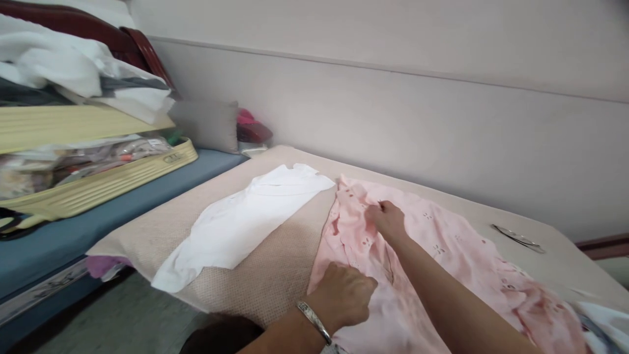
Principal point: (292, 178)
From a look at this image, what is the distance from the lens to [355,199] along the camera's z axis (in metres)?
0.486

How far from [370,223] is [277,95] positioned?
2.450 feet

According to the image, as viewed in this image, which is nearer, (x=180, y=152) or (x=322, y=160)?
(x=180, y=152)

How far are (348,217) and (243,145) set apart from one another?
26.50 inches

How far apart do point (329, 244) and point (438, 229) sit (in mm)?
417

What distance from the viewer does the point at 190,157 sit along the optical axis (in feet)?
2.100

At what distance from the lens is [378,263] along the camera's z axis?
0.394m

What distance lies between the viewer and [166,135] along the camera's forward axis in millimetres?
627

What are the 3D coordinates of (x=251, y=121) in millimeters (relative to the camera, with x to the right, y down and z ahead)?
(-214, -396, 816)

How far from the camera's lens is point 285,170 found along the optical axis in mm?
647

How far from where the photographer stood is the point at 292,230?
442mm

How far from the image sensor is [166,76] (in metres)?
0.787

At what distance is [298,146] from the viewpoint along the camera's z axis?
82.9cm

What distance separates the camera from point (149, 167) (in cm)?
50.9

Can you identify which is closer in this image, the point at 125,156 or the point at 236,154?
the point at 125,156

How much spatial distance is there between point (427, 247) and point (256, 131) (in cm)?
91.4

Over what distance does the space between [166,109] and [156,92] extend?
0.188ft

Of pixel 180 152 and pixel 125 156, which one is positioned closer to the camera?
pixel 125 156

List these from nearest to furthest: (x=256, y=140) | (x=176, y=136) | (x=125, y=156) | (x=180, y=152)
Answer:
(x=125, y=156) → (x=180, y=152) → (x=176, y=136) → (x=256, y=140)

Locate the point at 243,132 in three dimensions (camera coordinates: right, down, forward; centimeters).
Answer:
(-25.2, -31.7, 81.7)

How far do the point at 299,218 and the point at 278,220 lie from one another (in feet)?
0.213

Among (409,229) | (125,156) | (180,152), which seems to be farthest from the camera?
(180,152)

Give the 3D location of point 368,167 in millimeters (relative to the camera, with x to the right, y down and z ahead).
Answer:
(391, -69, 789)
